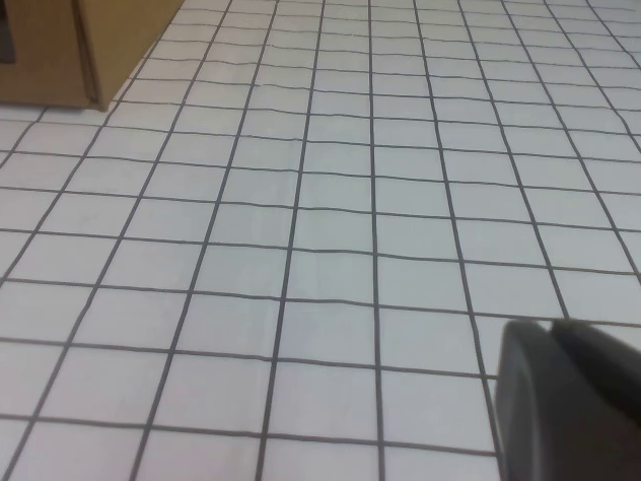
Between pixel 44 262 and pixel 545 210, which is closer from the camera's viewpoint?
pixel 44 262

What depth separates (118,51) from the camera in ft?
1.47

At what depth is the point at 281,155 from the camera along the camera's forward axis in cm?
41.4

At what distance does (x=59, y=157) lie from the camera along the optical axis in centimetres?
40.0

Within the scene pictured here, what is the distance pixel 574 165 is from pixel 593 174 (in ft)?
0.04

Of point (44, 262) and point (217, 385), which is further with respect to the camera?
point (44, 262)

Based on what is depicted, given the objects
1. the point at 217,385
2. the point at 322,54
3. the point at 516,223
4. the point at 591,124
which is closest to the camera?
the point at 217,385

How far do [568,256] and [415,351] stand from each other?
11.9 centimetres

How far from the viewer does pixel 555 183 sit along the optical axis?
40.3 cm

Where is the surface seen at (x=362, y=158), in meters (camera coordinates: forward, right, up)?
(0.415, 0.028, 0.055)

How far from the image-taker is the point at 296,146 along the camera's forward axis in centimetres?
42.4

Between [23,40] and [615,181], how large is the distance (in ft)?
1.31

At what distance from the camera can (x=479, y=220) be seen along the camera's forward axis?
1.210 feet

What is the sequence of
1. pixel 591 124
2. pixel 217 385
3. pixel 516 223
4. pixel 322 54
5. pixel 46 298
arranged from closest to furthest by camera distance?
1. pixel 217 385
2. pixel 46 298
3. pixel 516 223
4. pixel 591 124
5. pixel 322 54

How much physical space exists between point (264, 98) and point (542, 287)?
0.838 ft

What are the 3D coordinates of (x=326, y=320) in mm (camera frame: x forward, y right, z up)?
(302, 3, -39)

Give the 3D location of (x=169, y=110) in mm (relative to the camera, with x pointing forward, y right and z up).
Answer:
(454, -111, 96)

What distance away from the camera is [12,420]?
252mm

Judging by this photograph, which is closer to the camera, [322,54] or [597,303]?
[597,303]

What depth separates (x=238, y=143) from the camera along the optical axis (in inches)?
16.65

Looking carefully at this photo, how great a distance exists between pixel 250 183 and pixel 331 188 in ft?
0.17

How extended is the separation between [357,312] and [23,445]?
0.516ft

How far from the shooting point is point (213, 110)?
0.46 metres
